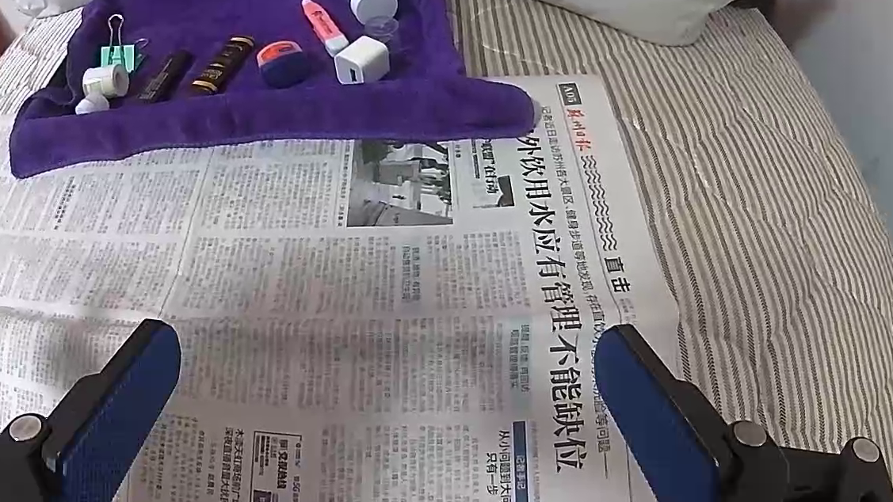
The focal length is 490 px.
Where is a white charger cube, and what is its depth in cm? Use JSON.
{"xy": [363, 62], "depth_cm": 31.9}
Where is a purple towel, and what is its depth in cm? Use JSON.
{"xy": [191, 9], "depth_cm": 42.9}
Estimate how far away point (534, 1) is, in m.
0.41
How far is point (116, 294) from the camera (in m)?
0.25
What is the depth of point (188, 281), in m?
0.26
